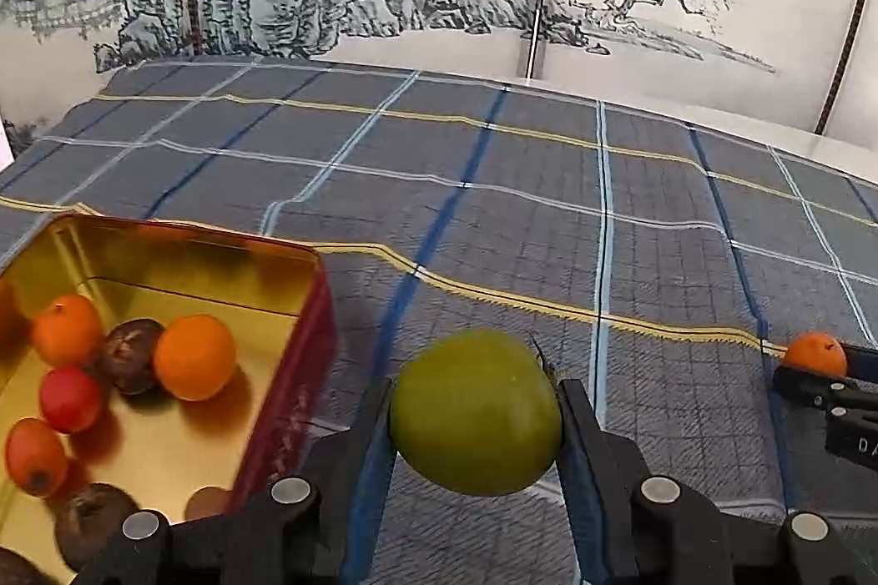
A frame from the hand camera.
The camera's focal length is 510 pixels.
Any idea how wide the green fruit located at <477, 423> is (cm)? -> 3.4
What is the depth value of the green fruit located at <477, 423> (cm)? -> 9.4
